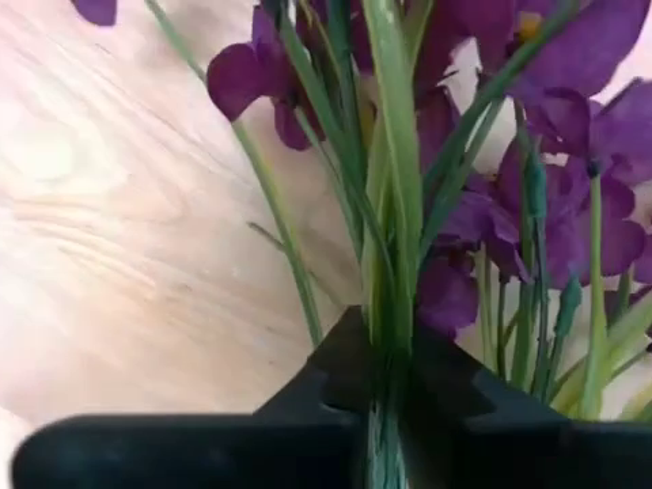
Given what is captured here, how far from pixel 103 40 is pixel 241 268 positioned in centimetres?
7.5

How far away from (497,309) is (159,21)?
5.07 inches

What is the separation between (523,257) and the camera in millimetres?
118

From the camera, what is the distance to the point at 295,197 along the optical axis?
130 millimetres

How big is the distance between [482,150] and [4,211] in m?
0.139

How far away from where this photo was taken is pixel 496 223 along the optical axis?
0.376 ft

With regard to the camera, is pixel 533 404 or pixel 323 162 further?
pixel 323 162

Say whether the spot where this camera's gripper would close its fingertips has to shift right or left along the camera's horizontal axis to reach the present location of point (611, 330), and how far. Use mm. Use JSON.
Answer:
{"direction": "right", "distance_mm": 71}

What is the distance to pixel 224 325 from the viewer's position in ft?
0.431

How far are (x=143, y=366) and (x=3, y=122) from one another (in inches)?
3.11

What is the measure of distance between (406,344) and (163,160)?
0.288ft

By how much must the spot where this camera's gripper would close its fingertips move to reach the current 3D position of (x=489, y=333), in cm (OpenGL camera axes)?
(3.4, -0.7, -1.9)

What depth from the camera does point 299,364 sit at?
13.3 centimetres

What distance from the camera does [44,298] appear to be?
0.420 feet

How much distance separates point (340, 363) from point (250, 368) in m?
0.067

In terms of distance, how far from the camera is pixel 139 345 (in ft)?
0.427

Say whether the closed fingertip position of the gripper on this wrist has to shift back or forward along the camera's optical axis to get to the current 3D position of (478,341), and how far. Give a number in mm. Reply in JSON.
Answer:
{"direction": "forward", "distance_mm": 21}

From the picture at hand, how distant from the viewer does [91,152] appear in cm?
12.7

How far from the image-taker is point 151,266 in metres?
0.129

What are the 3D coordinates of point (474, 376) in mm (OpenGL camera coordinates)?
(23, -21, -68)

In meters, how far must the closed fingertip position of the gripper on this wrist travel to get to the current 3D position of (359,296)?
0.025

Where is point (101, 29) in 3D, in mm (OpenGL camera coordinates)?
(-63, 61, -125)

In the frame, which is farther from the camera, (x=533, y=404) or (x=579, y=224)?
(x=579, y=224)

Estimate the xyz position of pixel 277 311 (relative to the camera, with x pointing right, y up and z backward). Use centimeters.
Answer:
(-1.4, -2.0, -13.2)
